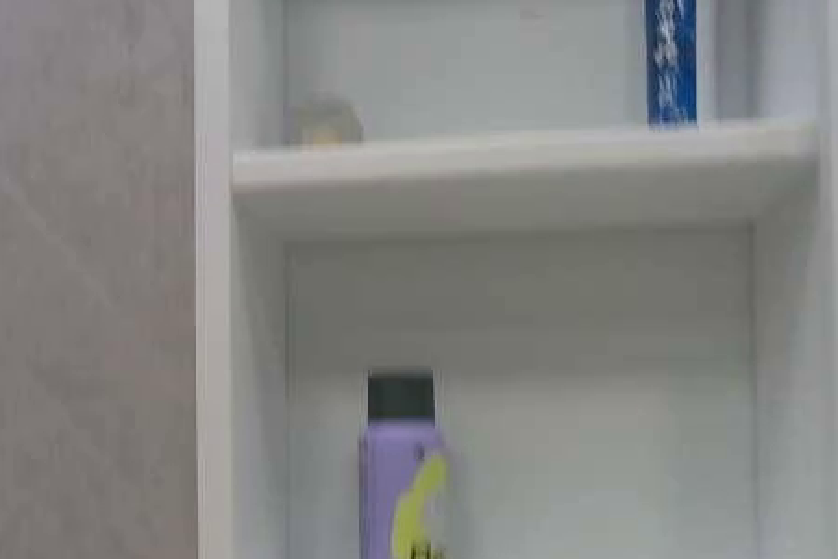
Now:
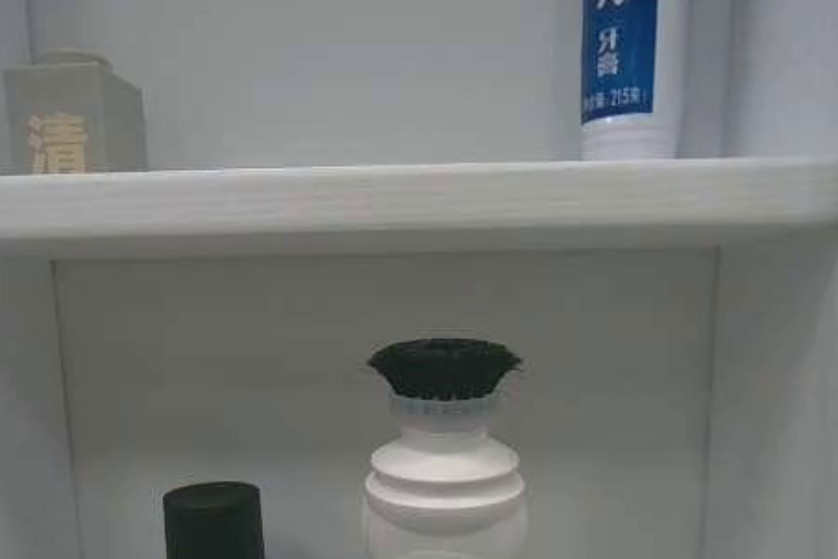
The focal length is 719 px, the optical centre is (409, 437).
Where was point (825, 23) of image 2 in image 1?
[797, 44]
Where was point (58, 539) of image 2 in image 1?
[277, 428]
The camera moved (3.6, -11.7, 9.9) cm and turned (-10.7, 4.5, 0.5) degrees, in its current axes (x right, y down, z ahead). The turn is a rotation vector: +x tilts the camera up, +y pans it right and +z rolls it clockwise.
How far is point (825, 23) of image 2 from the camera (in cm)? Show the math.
Match in image 1: (797, 44)
Lens distortion: small
Corrected for the turn = (797, 44) rotated by (10.7, -4.5, -0.5) degrees = (767, -134)
Shift in y = -134 − 23 = -157 px
Pixels from centre = -134 − 437 = -571 px
Depth = (focal length × move down − pixels from centre × move ahead) / shift = (719 × (-11.7) − (-571) × 9.9) / (-157) = (-8412.3 − (-5652.9)) / (-157) = -2759.4 / (-157) = 17.6 cm
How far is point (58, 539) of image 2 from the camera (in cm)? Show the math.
Match in image 1: (277, 428)
Lens distortion: small
Corrected for the turn = (277, 428) rotated by (10.7, -4.5, -0.5) degrees = (214, 292)
Shift in y = 292 − 539 = -247 px
Pixels from centre = 292 − 437 = -145 px
Depth = (focal length × move down − pixels from centre × move ahead) / shift = (719 × (-11.7) − (-145) × 9.9) / (-247) = (-8412.3 − (-1435.5)) / (-247) = -6976.8 / (-247) = 28.2 cm
